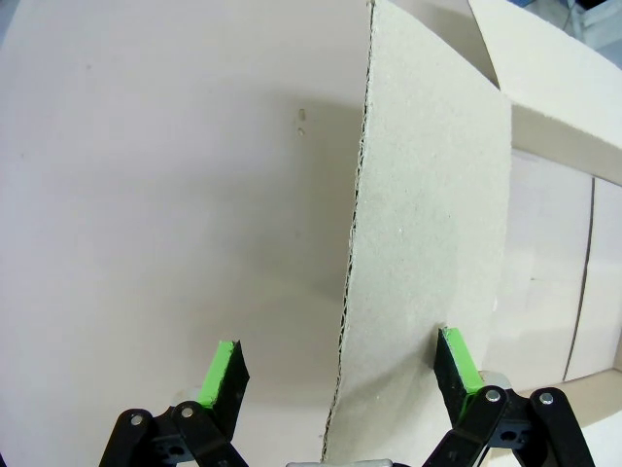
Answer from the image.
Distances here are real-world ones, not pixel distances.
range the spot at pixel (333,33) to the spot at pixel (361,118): 7.9 centimeters
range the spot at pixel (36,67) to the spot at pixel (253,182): 23.9 centimeters
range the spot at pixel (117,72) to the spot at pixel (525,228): 39.0 centimeters
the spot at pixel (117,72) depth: 23.7 centimeters
